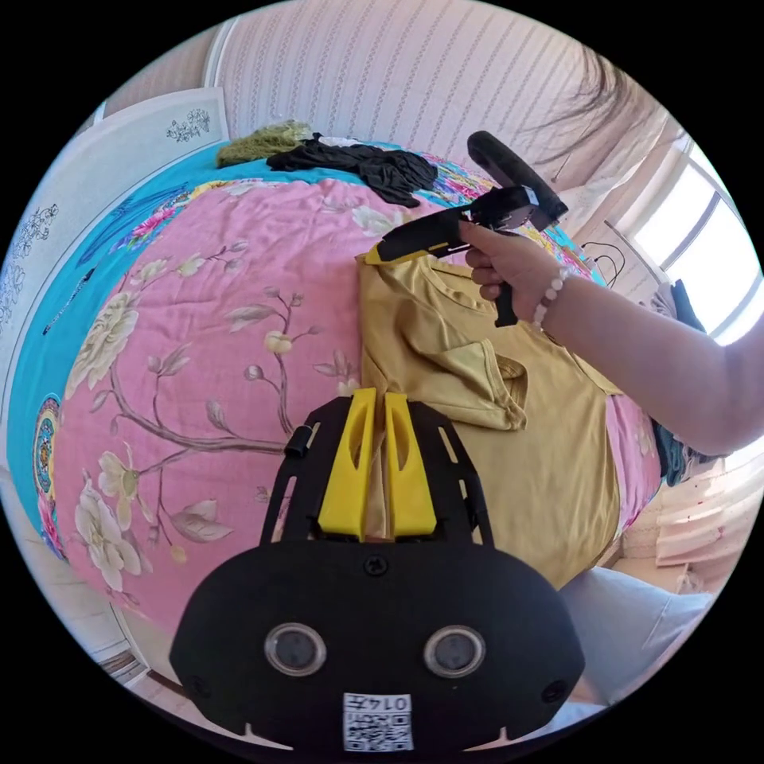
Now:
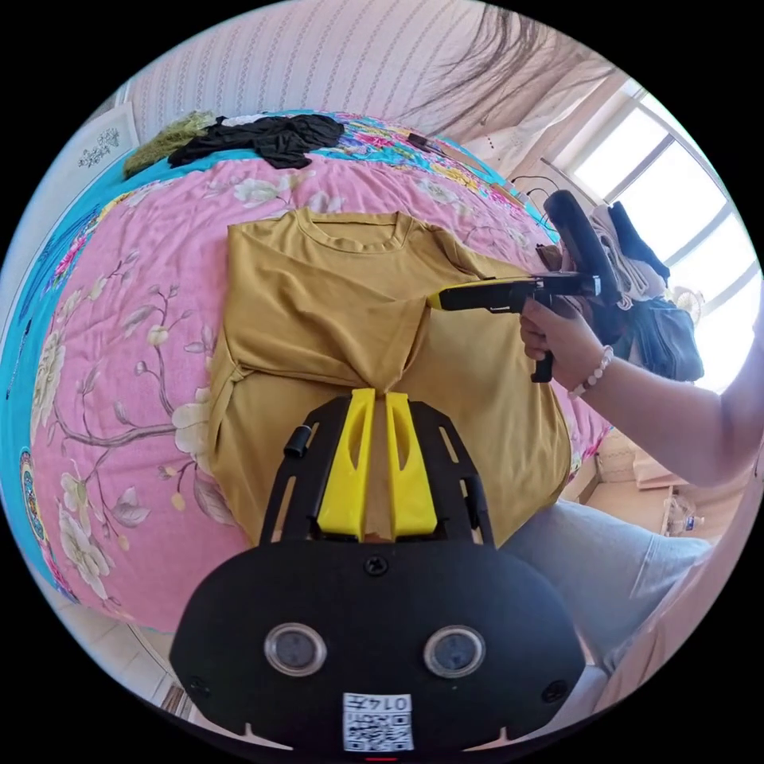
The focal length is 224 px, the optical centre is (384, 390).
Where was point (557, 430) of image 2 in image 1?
[613, 500]
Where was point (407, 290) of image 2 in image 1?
[514, 355]
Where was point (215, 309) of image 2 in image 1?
[347, 334]
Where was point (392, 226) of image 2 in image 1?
hidden
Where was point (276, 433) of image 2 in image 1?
hidden
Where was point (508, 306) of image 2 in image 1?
moved
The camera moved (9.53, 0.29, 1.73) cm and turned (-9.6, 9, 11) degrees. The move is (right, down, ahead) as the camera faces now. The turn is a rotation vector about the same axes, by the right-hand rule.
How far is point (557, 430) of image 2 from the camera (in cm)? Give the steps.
In image 1: (613, 500)
Lens distortion: too large to triangulate
Depth by eye ≈ 29.3 cm
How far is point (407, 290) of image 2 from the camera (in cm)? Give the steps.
In image 1: (514, 355)
Lens distortion: too large to triangulate
Depth by eye ≈ 29.3 cm
